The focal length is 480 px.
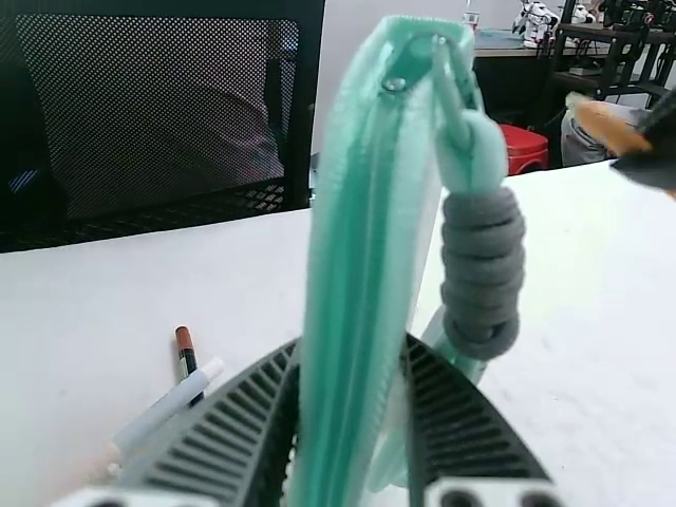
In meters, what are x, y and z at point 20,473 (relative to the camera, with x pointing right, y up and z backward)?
(-0.151, -0.111, -0.235)

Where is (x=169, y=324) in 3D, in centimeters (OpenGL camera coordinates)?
(-10.7, -5.2, -32.5)

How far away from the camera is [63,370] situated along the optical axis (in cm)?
28.8

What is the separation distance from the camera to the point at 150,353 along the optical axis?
0.304m

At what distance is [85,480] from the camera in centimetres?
23.4

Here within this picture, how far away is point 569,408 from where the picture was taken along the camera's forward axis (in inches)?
13.29

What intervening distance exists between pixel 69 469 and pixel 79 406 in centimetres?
3.9

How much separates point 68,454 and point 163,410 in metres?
0.051

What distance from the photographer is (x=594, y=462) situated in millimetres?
303

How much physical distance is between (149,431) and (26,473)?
0.061m

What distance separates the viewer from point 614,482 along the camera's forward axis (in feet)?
0.956

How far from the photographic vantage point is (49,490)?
0.228 meters

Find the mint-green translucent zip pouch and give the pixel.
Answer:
(359, 211)

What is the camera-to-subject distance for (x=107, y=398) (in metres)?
0.273

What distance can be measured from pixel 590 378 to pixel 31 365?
0.384 meters
